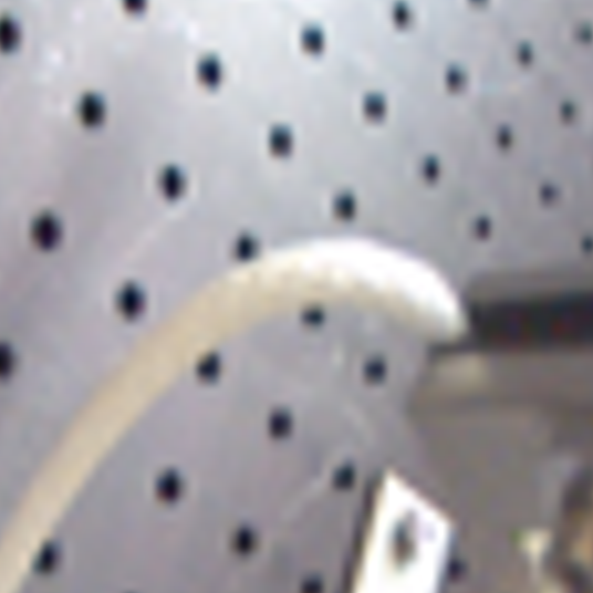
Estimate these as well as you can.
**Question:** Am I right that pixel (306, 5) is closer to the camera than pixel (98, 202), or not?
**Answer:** Nope.

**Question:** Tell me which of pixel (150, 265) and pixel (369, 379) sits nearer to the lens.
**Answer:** Pixel (150, 265).

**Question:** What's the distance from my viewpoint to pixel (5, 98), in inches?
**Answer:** 9 in.

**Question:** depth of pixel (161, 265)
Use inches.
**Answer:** 10 in.

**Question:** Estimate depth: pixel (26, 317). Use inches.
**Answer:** 9 in.

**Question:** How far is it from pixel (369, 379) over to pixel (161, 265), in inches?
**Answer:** 3 in.

